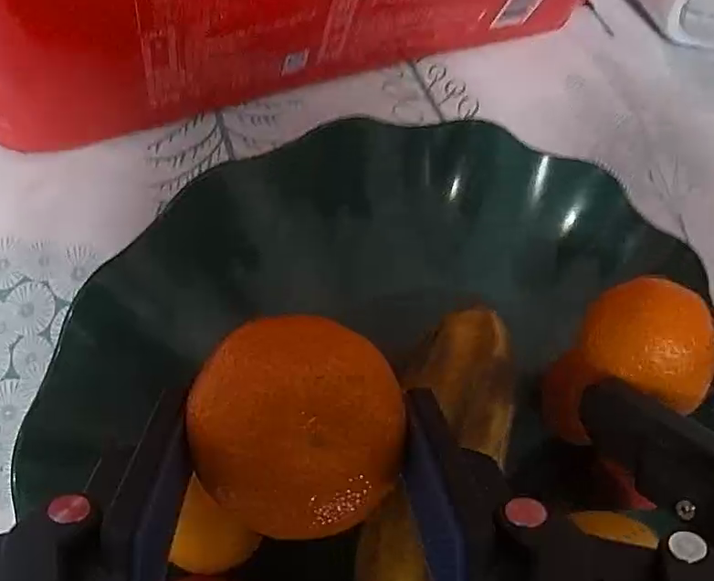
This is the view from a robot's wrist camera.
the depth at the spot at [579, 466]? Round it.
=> About 16 cm from the camera.
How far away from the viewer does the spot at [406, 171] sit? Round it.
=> 17 cm, roughly.
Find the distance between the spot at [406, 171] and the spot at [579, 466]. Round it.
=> I get 11 cm.
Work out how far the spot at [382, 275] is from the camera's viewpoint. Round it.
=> It's 17 cm away.
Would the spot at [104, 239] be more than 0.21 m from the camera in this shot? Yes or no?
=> No.
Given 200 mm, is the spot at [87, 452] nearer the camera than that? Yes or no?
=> Yes.
